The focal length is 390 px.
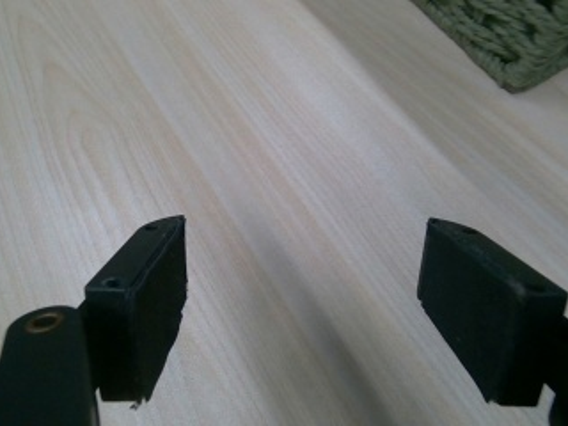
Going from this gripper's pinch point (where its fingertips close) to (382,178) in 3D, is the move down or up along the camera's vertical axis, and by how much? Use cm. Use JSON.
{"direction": "up", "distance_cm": 2.1}

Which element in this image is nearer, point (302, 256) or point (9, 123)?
point (302, 256)

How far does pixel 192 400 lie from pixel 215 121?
0.378ft

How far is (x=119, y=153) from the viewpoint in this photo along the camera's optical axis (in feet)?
0.567

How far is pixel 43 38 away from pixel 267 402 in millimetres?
213

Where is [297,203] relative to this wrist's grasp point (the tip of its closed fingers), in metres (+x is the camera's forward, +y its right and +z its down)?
(0.046, 0.002, -0.010)

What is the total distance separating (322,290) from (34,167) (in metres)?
0.143

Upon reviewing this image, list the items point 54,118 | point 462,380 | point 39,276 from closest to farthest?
point 462,380
point 39,276
point 54,118

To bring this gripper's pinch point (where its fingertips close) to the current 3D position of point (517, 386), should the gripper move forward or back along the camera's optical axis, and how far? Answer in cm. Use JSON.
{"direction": "back", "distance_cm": 4.1}

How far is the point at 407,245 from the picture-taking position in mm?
150

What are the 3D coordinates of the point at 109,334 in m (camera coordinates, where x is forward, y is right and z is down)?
(0.066, -0.031, 0.021)

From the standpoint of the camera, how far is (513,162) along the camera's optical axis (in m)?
0.158

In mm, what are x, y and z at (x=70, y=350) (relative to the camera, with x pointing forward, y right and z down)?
(57, -33, 21)

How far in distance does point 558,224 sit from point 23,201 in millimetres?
222

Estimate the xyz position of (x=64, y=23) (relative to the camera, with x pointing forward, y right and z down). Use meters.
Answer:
(0.203, -0.119, -0.103)

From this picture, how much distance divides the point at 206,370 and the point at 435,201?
0.109 meters

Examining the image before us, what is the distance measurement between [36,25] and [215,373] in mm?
207

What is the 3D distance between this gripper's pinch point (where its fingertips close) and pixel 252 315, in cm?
4.8

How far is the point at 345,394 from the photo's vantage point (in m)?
0.134

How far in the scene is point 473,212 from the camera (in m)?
0.152

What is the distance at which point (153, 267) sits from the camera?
7.5 cm

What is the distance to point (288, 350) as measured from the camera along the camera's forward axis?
14.0cm

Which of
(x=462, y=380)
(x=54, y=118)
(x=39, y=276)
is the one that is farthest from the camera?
(x=54, y=118)

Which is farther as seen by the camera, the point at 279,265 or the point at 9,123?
the point at 9,123

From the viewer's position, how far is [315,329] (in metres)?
0.142

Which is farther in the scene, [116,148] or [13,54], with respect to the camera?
[13,54]

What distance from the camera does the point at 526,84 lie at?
0.533ft
